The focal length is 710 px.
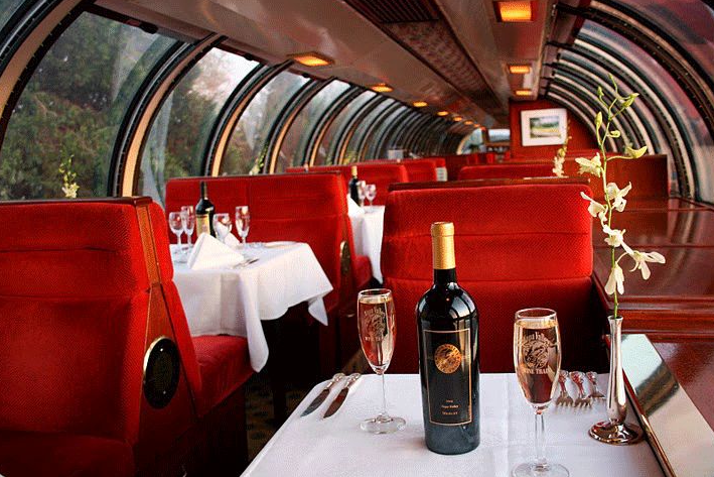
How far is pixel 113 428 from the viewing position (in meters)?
2.29

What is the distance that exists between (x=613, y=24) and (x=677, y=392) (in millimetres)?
6784

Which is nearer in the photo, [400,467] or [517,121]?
[400,467]

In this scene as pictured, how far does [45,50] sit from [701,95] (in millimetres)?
6062

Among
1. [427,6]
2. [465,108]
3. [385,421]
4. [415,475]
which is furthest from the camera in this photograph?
[465,108]

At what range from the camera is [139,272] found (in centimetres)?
234

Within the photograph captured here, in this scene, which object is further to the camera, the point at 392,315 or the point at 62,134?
the point at 62,134

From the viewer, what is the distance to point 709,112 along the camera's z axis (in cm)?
715

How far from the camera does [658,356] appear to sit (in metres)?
1.54

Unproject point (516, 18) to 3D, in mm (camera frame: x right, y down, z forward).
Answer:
(1459, -2014, 6548)

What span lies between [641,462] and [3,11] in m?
5.00

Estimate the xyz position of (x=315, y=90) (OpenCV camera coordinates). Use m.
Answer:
(-0.71, -2.56, 12.33)

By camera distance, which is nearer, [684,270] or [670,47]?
[684,270]

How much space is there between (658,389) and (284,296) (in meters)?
2.60

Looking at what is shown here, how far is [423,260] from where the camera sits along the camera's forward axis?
8.30 feet

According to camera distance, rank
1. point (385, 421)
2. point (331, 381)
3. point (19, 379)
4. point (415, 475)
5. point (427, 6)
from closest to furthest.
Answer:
point (415, 475) < point (385, 421) < point (331, 381) < point (19, 379) < point (427, 6)

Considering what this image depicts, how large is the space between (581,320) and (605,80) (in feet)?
38.3

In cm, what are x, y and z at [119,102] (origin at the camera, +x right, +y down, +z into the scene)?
(-256, -147, 770)

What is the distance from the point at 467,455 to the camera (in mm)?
1200

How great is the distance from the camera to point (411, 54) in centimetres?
939

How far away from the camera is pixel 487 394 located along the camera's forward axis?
1.48 metres

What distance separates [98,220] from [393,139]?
20963 millimetres

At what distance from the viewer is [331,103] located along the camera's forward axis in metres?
14.6
